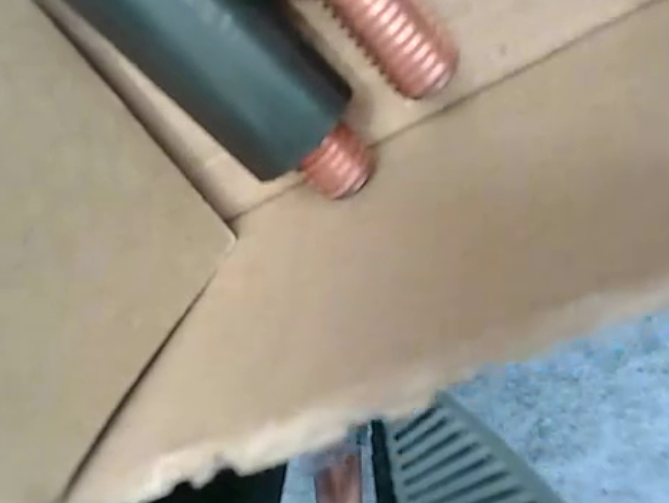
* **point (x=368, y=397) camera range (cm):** 6.8
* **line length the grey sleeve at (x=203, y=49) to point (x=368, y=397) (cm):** 4.9
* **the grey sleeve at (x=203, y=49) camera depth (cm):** 8.5
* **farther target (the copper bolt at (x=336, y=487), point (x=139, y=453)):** copper bolt at (x=336, y=487)
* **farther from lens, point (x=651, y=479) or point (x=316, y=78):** point (x=651, y=479)
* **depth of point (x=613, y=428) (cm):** 12.8
